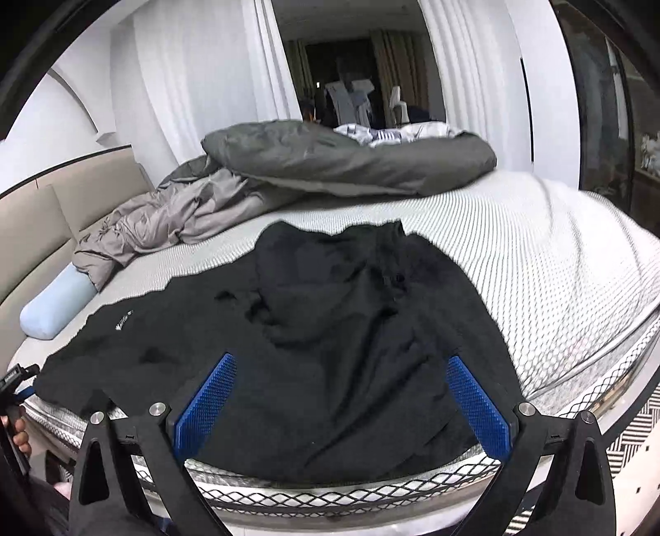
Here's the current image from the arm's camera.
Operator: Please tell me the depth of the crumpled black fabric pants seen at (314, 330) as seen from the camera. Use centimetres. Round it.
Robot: 23 cm
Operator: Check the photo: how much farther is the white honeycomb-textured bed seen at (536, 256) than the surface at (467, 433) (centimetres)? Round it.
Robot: 15 cm
